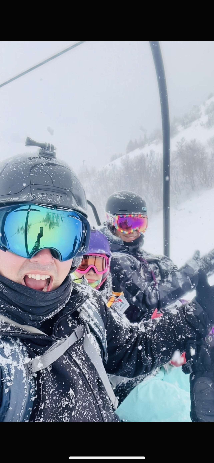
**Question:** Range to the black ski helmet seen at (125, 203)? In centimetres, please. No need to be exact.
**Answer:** 162 centimetres.

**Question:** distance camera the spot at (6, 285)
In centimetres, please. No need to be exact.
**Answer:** 60 centimetres.

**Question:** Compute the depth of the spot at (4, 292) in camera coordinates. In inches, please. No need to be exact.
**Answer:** 23 inches.

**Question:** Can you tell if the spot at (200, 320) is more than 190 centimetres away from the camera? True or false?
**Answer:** False.

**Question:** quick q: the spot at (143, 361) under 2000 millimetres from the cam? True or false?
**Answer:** True.

